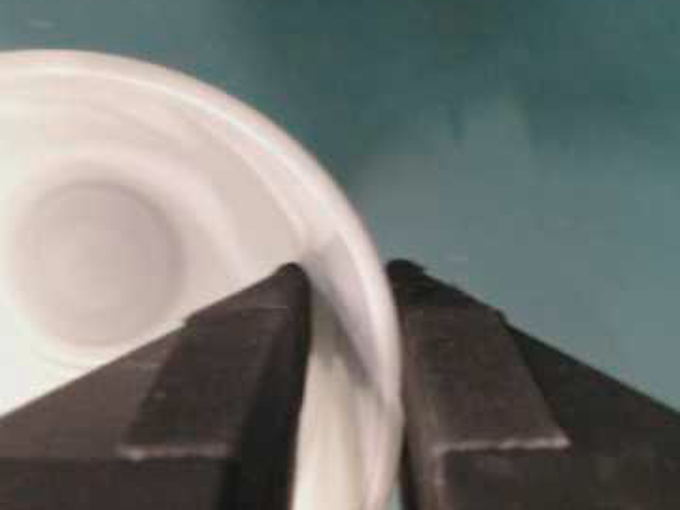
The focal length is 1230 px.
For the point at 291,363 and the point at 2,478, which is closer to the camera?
the point at 2,478

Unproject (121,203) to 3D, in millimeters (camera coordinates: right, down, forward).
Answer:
(-34, -8, 194)

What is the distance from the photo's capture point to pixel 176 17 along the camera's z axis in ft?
0.65

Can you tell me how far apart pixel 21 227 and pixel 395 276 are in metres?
0.07

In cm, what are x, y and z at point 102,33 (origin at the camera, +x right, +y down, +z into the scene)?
(-3.8, -3.6, 19.8)

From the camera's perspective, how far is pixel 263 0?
19.7 centimetres

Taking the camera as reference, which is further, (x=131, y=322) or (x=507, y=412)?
(x=131, y=322)

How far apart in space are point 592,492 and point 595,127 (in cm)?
12.6

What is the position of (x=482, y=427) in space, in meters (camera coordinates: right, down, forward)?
(0.011, 0.013, 0.095)

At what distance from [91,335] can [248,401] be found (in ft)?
0.34

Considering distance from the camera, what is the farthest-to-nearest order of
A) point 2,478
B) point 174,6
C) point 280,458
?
1. point 174,6
2. point 280,458
3. point 2,478

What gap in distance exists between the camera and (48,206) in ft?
0.63

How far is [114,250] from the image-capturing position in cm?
19.7

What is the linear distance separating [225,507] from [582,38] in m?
0.13

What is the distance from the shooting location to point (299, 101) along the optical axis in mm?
201

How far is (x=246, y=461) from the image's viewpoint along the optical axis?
3.96 inches

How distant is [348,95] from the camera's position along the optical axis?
0.20 metres

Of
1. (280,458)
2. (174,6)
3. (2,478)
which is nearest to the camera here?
(2,478)

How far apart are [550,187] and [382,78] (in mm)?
33

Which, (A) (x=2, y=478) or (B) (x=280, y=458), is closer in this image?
(A) (x=2, y=478)

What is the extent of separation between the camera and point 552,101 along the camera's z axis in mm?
200

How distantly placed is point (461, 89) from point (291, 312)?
8.2 cm

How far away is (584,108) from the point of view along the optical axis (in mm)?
200
